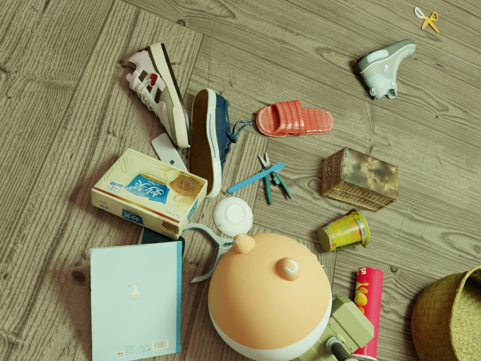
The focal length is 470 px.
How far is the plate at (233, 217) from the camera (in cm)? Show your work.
Opposite edges: (232, 196), (232, 237)
True size across the view ~ 10.2 cm
Size in the image = 237 - 196 = 41 px
Distance from the camera = focal length * true size / size in the image = 470 * 10.2 / 41 = 116.9 cm
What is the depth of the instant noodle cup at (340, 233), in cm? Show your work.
Opposite edges: (317, 232), (369, 232)
True size across the view ~ 13.8 cm
Size in the image = 369 - 317 = 52 px
Distance from the camera = focal length * true size / size in the image = 470 * 13.8 / 52 = 124.7 cm
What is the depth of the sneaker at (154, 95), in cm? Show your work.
Opposite edges: (147, 46), (182, 148)
True size across the view ~ 26.6 cm
Size in the image = sqrt((182 - 147)**2 + (148 - 46)**2) = 108 px
Distance from the camera = focal length * true size / size in the image = 470 * 26.6 / 108 = 115.8 cm
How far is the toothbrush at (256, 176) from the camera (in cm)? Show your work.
Opposite edges: (226, 191), (283, 164)
True size across the view ~ 16.5 cm
Size in the image = sqrt((283 - 226)**2 + (191 - 164)**2) = 63 px
Distance from the camera = focal length * true size / size in the image = 470 * 16.5 / 63 = 123.1 cm
